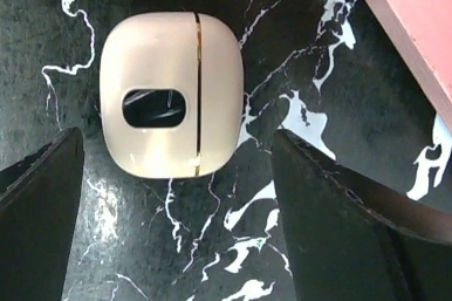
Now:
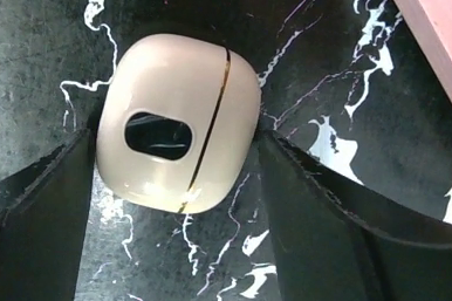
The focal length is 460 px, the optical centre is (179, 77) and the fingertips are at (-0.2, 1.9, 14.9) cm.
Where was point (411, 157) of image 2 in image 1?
[379, 127]
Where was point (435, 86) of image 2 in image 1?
[395, 58]
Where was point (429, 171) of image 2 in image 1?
[396, 140]
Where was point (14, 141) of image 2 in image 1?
[0, 126]
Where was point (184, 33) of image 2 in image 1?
[163, 10]
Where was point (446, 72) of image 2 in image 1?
[406, 47]
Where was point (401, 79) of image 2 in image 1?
[363, 52]
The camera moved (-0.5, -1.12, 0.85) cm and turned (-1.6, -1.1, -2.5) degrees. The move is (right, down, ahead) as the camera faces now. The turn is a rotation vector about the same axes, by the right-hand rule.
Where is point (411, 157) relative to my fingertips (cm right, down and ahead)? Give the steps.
In image 1: (379, 127)
Lens distortion: small
With the camera's turn undone = (379, 127) rotated by (1.6, 1.1, 2.5) degrees = (387, 123)
Shift in y = 123 - 157 = -34 px
Pixels from centre = 123 - 77 = 46 px
Depth = (focal length × move down - pixels from centre × move ahead) / shift = (460 × (-1.12) - 46 × 0.85) / (-34) = (-515.2 - 39.1) / (-34) = -554.3 / (-34) = 16.3 cm
Right of the camera = (x - centre x) × depth / focal length = (411 - 179) × 16.3 / 460 = 8.2 cm
Down from the camera = (y - centre y) × depth / focal length = (157 - 77) × 16.3 / 460 = 2.8 cm
From the fingertips = (right, down, depth) - fingertips = (8.2, 2.8, 16.3) - (-0.2, 1.9, 14.9) = (8.4, 0.9, 1.4) cm
Between the fingers? no
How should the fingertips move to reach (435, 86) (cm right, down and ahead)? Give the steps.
In image 1: (395, 58)
Lens distortion: small
With the camera's turn undone = (395, 58) rotated by (1.6, 1.1, 2.5) degrees = (407, 55)
Shift in y = 55 - 86 = -31 px
Pixels from centre = 55 - 77 = -22 px
Depth = (focal length × move down - pixels from centre × move ahead) / shift = (460 × (-1.12) - (-22) × 0.85) / (-31) = (-515.2 - (-18.7)) / (-31) = -496.5 / (-31) = 16.0 cm
Right of the camera = (x - centre x) × depth / focal length = (435 - 179) × 16.0 / 460 = 8.9 cm
Down from the camera = (y - centre y) × depth / focal length = (86 - 77) × 16.0 / 460 = 0.3 cm
From the fingertips = (right, down, depth) - fingertips = (8.9, 0.3, 16.0) - (-0.2, 1.9, 14.9) = (9.1, -1.6, 1.1) cm
Between the fingers? no
